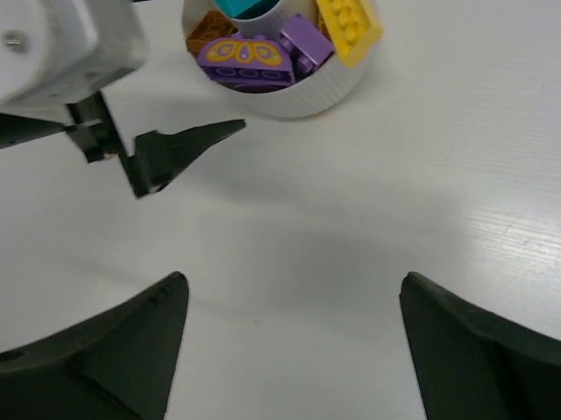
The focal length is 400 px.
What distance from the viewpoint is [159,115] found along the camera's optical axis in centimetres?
44.7

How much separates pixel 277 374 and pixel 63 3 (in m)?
0.35

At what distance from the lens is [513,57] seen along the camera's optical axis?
319 mm

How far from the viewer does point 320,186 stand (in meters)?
0.38

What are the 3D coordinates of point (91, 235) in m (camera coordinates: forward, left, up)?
(0.476, 0.220, -0.030)

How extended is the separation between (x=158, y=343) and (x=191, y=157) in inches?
4.88

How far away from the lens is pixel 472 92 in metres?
0.33

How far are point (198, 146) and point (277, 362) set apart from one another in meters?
0.24

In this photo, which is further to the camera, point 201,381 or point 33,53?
point 201,381

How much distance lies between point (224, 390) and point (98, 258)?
8.27 inches

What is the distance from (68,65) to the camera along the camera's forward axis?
0.402 feet

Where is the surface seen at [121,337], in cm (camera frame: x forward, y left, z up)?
(9.5, 3.7, -3.0)

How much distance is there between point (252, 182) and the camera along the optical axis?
401 mm

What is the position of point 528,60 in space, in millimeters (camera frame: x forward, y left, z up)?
(314, -200, 120)

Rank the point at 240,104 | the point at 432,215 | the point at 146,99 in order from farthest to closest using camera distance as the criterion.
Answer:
1. the point at 146,99
2. the point at 240,104
3. the point at 432,215

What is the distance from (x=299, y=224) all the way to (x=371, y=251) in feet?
0.24

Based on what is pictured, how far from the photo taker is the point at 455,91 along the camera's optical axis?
33.4 centimetres

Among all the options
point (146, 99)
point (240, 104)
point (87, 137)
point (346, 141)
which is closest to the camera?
point (87, 137)

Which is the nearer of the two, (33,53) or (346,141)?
(33,53)

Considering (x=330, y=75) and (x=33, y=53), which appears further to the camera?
(x=330, y=75)

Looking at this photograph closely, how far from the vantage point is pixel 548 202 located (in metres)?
0.30

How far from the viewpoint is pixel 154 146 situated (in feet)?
0.58

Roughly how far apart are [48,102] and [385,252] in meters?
0.28
